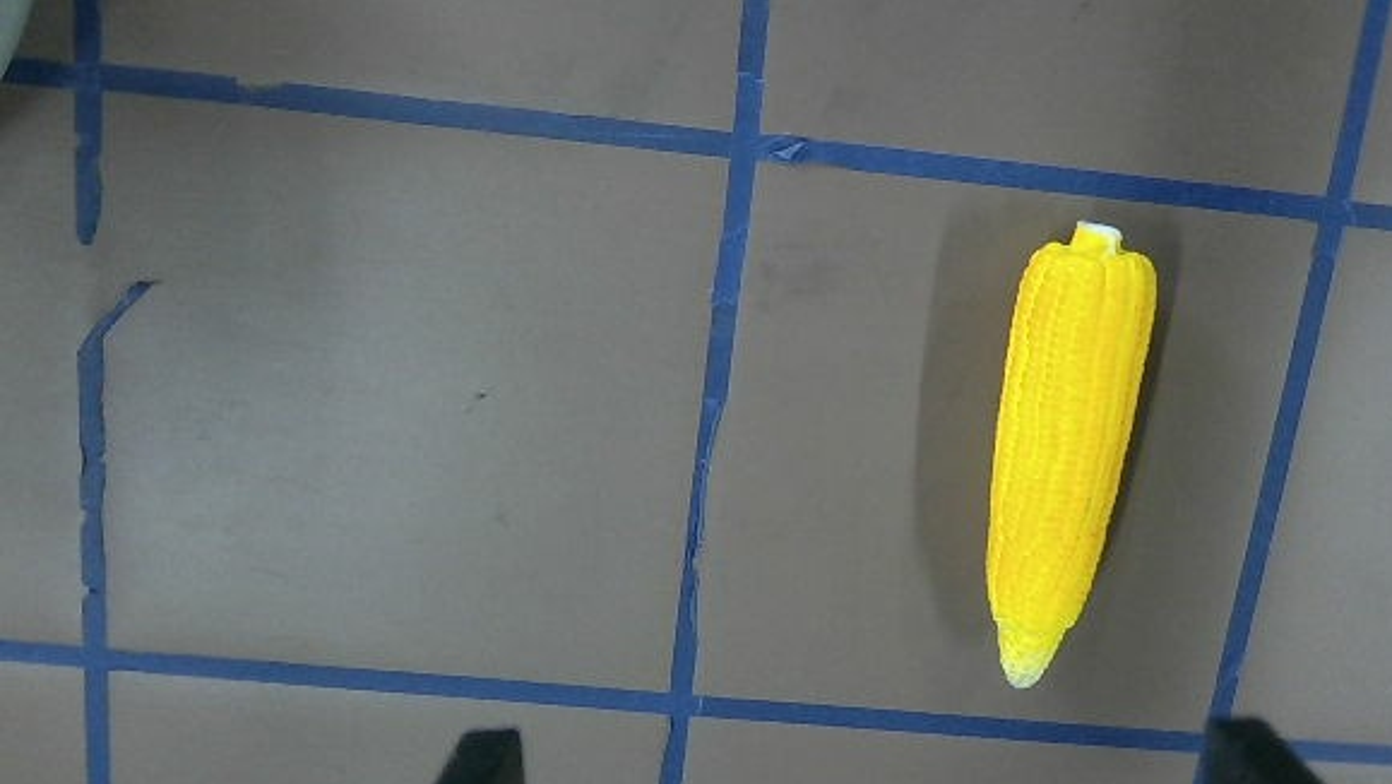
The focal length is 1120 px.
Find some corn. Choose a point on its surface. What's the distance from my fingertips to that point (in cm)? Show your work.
Where the fingertips would meet: pixel (856, 746), depth ≈ 16.0 cm
Corn: pixel (1083, 321), depth ≈ 40.6 cm
Forward = object depth − fingertip depth = 40.6 − 16.0 = 24.6 cm
Right of the fingertips ≈ 10.0 cm
Down from the fingertips ≈ -6.6 cm
Total distance = √(forward² + right² + down²) = √(24.6² + 10.0² + (-6.6)²) = 27.4 cm
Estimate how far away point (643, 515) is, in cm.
46.1
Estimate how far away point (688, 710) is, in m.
0.48
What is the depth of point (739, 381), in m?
0.45
